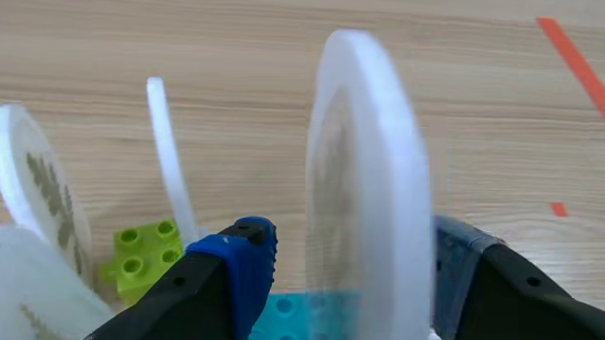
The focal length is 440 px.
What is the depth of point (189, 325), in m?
0.099
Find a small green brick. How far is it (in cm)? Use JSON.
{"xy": [148, 248], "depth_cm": 18.0}
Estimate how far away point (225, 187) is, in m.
0.241
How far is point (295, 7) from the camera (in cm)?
37.3
